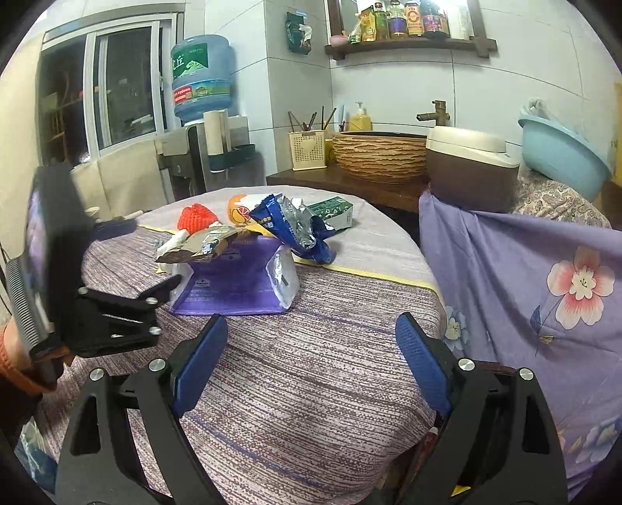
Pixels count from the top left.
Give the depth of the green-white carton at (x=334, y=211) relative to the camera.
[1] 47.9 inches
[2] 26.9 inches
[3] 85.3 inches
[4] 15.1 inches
[4]
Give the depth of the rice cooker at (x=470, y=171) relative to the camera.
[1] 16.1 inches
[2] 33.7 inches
[1]
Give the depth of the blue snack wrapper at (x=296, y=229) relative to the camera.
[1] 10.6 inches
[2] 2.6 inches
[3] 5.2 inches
[1]
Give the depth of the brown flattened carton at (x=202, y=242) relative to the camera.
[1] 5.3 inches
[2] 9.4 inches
[2]
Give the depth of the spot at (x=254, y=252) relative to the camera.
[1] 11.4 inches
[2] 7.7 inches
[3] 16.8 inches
[1]
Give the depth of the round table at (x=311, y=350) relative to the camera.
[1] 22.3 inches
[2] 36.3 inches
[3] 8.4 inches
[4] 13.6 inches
[3]
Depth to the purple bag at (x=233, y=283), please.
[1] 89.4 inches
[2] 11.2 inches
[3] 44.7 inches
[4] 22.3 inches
[2]
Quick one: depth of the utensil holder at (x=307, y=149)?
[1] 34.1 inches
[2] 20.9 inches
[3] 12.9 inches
[1]
